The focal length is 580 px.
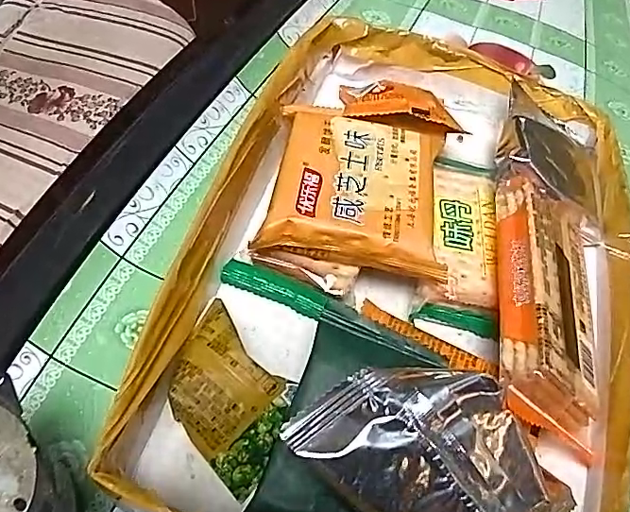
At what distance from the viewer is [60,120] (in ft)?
2.09

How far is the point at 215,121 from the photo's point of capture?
316mm

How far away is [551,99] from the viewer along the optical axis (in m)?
0.33

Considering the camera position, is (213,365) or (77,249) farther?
(77,249)

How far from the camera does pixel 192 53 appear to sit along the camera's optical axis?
38.6 cm

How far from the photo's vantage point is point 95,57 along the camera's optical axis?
2.293 feet

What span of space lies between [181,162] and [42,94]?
476mm

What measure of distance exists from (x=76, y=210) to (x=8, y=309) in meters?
0.06

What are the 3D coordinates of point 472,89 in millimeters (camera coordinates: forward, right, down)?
(347, 100, -106)

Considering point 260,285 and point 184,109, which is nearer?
point 260,285

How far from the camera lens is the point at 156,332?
198 mm

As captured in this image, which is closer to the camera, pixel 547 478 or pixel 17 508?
pixel 17 508

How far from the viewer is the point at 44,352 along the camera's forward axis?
0.742 feet

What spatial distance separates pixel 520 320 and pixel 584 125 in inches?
7.05

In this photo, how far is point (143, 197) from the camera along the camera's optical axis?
0.911ft

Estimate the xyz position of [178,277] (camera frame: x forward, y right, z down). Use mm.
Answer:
(211, -50, 7)

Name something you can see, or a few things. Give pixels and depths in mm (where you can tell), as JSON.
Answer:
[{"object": "silver packet", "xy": [411, 454], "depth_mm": 174}, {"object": "yellow tray", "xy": [623, 265], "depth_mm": 256}, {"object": "long orange biscuit sleeve", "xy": [548, 303], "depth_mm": 217}, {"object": "big orange cracker pack", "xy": [359, 199], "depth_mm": 246}, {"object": "small yellow-green sachet", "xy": [222, 388], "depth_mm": 201}, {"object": "dark green pouch", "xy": [316, 492]}]

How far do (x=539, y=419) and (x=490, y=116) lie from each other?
0.21 m
